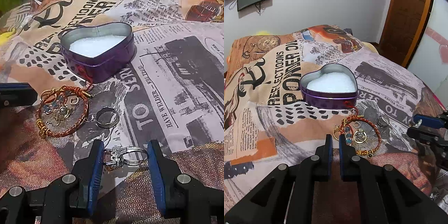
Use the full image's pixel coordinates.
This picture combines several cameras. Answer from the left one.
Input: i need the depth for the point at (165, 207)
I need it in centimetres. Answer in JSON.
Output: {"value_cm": 6.6}
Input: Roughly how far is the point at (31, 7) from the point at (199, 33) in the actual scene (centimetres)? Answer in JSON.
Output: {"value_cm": 101.7}
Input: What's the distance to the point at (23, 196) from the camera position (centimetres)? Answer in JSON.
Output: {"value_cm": 6.7}
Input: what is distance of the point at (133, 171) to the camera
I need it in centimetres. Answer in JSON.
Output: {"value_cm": 12.8}
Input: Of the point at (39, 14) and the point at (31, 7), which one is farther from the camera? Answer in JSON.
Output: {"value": "point at (31, 7)"}
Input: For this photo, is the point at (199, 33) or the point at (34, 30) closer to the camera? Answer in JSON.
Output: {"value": "point at (199, 33)"}
